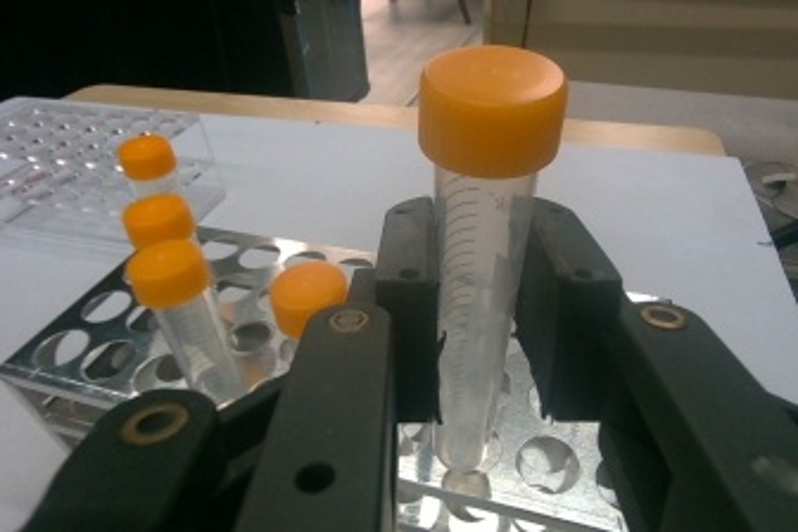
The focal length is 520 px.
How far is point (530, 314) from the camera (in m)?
0.091
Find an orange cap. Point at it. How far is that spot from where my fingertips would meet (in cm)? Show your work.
Where the fingertips would meet: at (479, 286), depth ≈ 11.2 cm
Orange cap: at (312, 286), depth ≈ 13.8 cm
Forward = object depth - fingertip depth = 13.8 - 11.2 = 2.6 cm
Right of the fingertips ≈ -4.2 cm
Down from the fingertips ≈ 0.2 cm
Straight-line distance = √(forward² + right² + down²) = √(2.6² + (-4.2)² + 0.2²) = 4.9 cm
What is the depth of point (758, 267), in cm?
33.2
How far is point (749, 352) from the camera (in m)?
0.278
